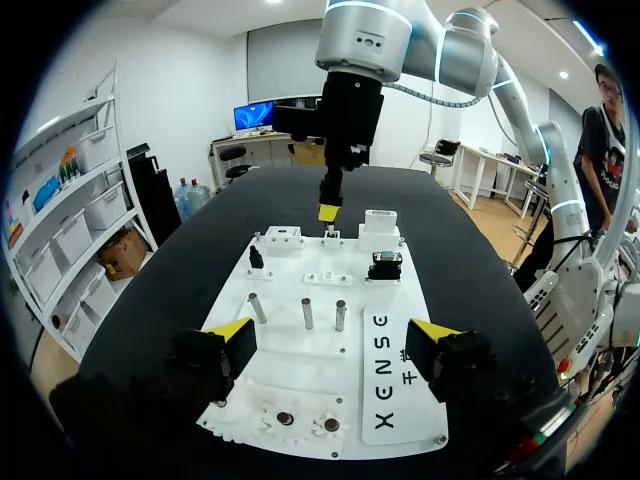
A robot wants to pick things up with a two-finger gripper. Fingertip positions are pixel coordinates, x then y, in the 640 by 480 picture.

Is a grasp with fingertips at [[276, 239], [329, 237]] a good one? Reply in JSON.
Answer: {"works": false, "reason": "finger_hits_object"}

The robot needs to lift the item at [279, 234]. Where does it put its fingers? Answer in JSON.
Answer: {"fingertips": [[258, 244], [311, 243]]}

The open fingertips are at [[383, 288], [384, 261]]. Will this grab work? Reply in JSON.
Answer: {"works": true}

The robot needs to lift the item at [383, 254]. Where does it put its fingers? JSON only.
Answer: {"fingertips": [[361, 272], [406, 275]]}

